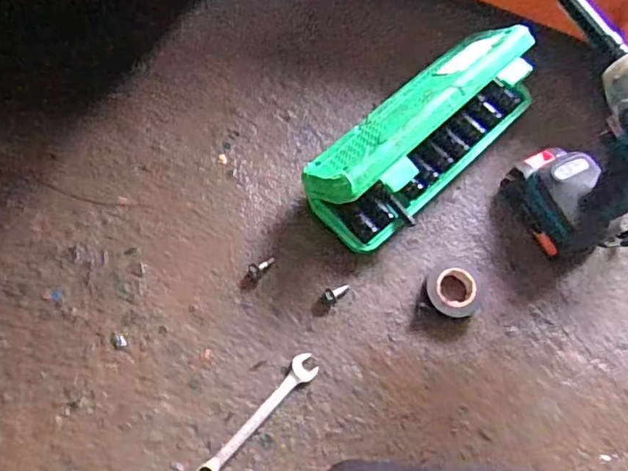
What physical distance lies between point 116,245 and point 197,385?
171 mm

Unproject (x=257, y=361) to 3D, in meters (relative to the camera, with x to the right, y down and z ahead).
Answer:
(-0.056, 0.124, 0.551)

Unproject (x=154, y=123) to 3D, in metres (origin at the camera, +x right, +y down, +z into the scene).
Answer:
(-0.188, -0.133, 0.639)

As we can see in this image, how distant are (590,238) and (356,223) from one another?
9.55 inches

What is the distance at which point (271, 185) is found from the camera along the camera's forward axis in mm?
611

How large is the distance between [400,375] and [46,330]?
13.99 inches

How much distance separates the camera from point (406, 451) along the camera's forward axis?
0.531 meters

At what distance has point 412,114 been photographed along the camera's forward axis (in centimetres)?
53.4

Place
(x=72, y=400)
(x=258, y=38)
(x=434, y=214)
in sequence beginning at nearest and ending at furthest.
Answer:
(x=72, y=400), (x=434, y=214), (x=258, y=38)

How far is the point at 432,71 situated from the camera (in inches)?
23.35

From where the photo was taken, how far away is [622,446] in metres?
0.538

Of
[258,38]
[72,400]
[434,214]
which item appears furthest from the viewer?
[258,38]

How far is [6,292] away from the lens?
56.5cm

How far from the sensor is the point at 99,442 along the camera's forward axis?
0.523 metres

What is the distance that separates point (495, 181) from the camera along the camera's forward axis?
61.8cm

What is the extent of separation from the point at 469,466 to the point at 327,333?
0.592 feet

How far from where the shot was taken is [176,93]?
65.3 centimetres

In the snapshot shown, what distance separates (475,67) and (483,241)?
185mm

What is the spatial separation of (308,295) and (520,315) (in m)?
0.220

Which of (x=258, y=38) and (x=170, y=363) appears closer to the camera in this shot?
(x=170, y=363)

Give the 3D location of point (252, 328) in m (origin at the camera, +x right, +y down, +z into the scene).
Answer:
(-0.062, 0.093, 0.560)

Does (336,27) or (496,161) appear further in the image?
(336,27)

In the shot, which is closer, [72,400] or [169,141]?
[72,400]
